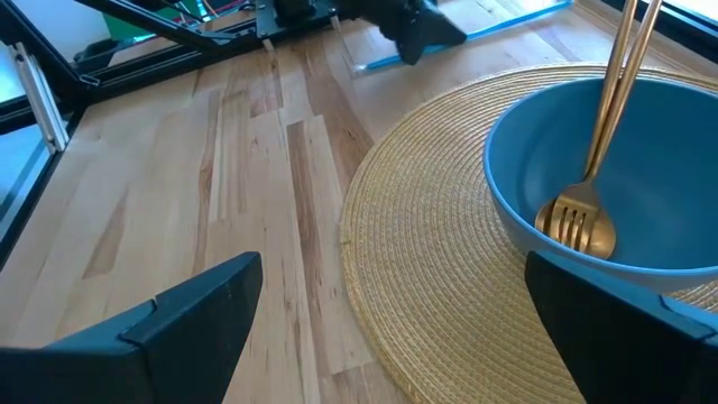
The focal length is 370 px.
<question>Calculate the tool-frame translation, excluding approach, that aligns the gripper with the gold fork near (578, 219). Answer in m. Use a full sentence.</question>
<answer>In the end effector's frame, pointing the fingers straight at the gold fork near (578, 219) calls for a shift of 0.129 meters right and 0.037 meters down.</answer>
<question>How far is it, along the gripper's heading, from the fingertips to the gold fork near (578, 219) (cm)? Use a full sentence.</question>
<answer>The gold fork near (578, 219) lies ahead of the gripper tips, along the gripper axis, by 12.2 centimeters.</answer>
